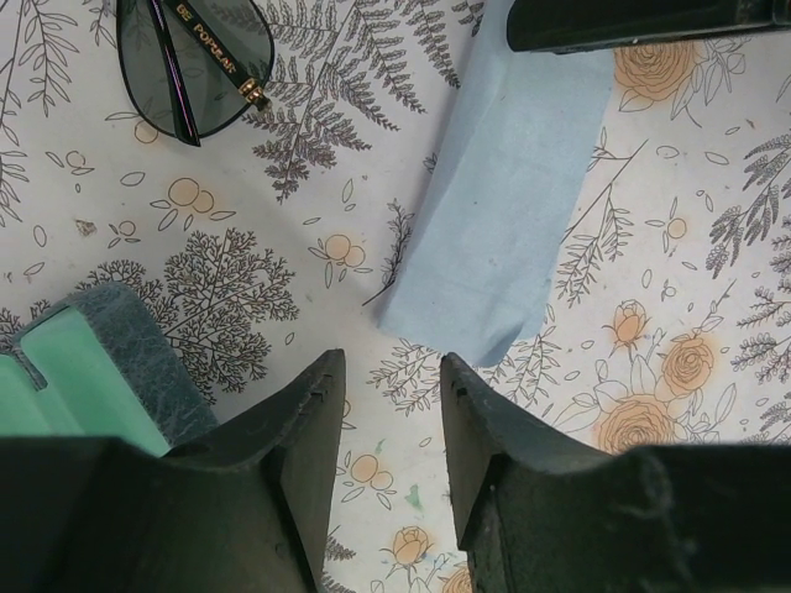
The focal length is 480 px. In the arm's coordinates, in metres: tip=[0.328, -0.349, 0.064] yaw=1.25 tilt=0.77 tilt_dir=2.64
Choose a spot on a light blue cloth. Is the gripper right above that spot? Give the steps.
Light blue cloth: at (471, 290)
Spot straight below the gripper: (371, 334)
Gap right in the image ~ 0.041 m
Gap up in the image ~ 0.018 m
Image right, in the arm's axes = (cos(yaw), sin(yaw)) = (cos(1.25), sin(1.25)) = (0.315, 0.949)
Image up, in the arm's axes = (-sin(yaw), cos(yaw)) = (-0.949, 0.315)
Move = gap right * image right + gap up * image up = 0.041 * (0.315, 0.949) + 0.018 * (-0.949, 0.315) = (-0.004, 0.045) m
Goal = tip + move = (0.328, -0.349) + (-0.004, 0.045) = (0.324, -0.304) m
Length of the move = sqrt((-0.004)**2 + 0.045**2) = 0.045 m
Lined up (within 0.02 m)? 0.045 >= 0.02, so no
